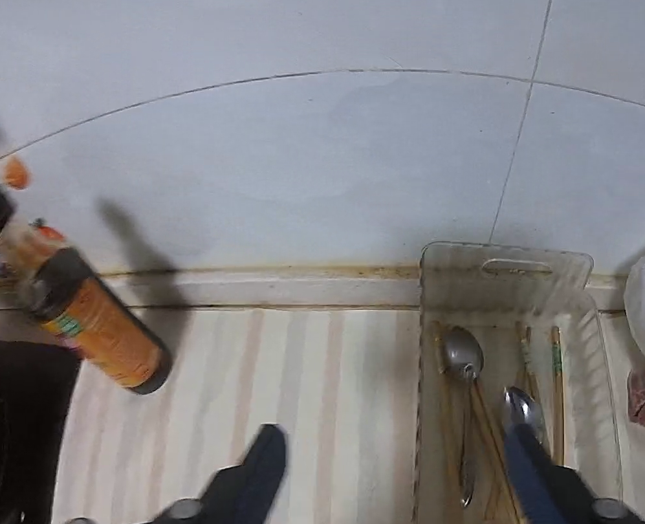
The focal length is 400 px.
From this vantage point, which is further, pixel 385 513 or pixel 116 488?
pixel 116 488

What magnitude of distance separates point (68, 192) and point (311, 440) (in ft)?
1.029

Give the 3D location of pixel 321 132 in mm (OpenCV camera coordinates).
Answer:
(-3, -84, 248)

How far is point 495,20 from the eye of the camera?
0.167 meters

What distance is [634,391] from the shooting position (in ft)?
0.892

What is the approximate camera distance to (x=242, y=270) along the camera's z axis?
1.250 feet

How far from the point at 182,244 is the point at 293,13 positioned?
9.37 inches

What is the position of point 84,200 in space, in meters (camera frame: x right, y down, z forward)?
(-0.222, -0.064, 0.318)

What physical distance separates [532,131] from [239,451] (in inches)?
13.31

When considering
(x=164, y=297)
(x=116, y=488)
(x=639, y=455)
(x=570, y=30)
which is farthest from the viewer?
(x=164, y=297)

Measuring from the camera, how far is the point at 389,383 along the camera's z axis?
0.332 meters

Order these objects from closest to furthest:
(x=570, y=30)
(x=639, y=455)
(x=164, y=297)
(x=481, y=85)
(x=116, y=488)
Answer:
(x=570, y=30)
(x=481, y=85)
(x=639, y=455)
(x=116, y=488)
(x=164, y=297)

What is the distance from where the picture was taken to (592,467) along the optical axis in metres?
0.247

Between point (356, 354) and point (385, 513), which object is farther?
point (356, 354)

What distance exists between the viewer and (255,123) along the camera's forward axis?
0.247m

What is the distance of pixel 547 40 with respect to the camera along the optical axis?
16.6 cm

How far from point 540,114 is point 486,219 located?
103mm

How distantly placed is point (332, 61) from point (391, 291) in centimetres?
22.1

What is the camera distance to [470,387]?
1.036ft

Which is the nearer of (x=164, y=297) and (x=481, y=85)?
(x=481, y=85)

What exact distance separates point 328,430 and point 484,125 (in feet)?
0.872

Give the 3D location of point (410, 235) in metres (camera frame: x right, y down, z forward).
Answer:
(0.071, -0.023, 0.318)

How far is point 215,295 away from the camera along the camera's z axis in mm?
400
